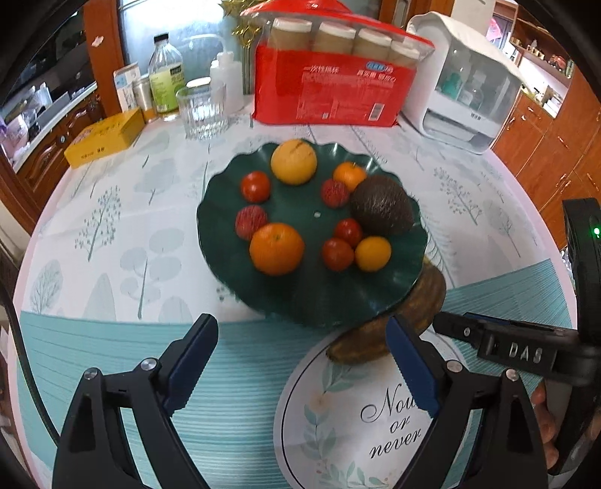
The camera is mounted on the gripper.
Not the length, the width: how wide is the larger yellow-orange fruit in centimetres? A rough figure will do. Say it as you would aloud.

five centimetres

Which object lies further away from the lens, the dark green wavy plate or the larger yellow-orange fruit?

the larger yellow-orange fruit

Of the browned banana and the brown avocado, which sits deeper in the scene?

the brown avocado

